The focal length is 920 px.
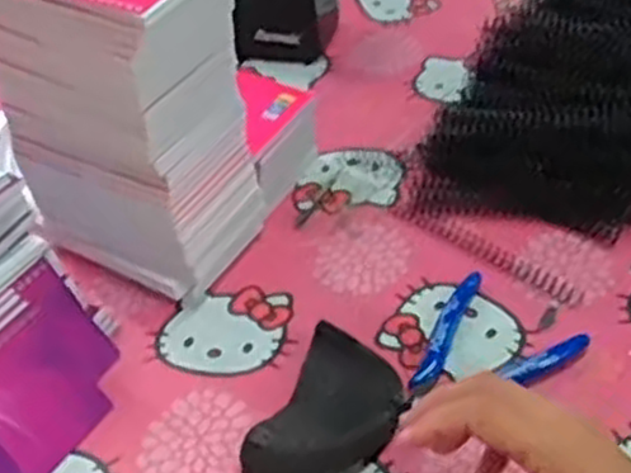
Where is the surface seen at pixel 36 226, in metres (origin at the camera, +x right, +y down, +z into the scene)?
(-0.198, -0.007, 0.646)

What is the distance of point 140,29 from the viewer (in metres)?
0.455

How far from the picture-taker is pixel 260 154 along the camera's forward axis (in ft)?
2.005

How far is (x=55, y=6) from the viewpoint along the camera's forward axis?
480 millimetres

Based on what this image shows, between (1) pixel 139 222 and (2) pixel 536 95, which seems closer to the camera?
(1) pixel 139 222

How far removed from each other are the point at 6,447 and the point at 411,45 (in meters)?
0.486

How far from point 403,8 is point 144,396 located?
1.556 ft

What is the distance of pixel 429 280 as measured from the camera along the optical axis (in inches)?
23.58

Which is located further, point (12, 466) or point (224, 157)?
point (224, 157)

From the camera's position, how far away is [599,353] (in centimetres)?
53.9

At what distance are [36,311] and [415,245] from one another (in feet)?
0.823

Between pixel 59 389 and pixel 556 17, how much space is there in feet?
1.437

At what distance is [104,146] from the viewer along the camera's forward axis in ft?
1.742

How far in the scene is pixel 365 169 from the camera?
68.9cm

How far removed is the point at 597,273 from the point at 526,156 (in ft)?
0.305

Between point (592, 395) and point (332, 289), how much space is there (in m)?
0.176

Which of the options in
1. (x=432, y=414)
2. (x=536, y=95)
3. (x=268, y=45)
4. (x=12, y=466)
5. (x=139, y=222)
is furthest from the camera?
(x=268, y=45)

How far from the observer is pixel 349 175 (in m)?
0.687

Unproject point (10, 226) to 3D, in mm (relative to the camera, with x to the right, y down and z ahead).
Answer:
(-178, -6, 532)

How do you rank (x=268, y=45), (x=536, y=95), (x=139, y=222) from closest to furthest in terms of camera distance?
(x=139, y=222), (x=536, y=95), (x=268, y=45)

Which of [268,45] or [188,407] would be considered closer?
[188,407]

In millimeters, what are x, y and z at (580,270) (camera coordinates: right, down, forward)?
(170, 22, 591)

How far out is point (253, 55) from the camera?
80.2 cm
